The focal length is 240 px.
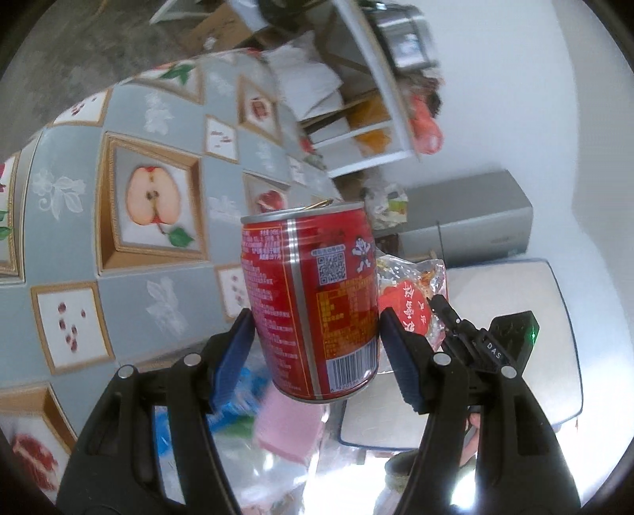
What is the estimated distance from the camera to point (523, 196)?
4.861 ft

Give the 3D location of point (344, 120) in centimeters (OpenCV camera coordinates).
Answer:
(17.8, -91.7, 151.9)

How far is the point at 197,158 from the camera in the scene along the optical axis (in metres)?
0.254

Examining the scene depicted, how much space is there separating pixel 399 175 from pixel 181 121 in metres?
2.262

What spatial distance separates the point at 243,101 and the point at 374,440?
5.987ft

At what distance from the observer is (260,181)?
0.365 m

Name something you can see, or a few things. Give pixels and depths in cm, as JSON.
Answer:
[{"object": "red drink can", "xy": [311, 293], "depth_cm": 9.0}]

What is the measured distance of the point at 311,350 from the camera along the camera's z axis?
0.094 m

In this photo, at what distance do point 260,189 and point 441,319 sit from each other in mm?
312

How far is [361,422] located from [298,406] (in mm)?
1561

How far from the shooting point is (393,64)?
63.2 cm

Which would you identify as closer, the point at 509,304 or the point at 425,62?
the point at 425,62

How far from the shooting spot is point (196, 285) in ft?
0.765

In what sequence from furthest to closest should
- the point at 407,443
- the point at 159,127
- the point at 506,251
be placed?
the point at 506,251 → the point at 407,443 → the point at 159,127

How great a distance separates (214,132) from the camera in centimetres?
28.3

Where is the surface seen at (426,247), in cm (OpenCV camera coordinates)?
(93.5, -4.1, 196.1)

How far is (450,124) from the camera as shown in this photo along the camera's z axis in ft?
5.556

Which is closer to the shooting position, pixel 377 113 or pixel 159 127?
pixel 159 127
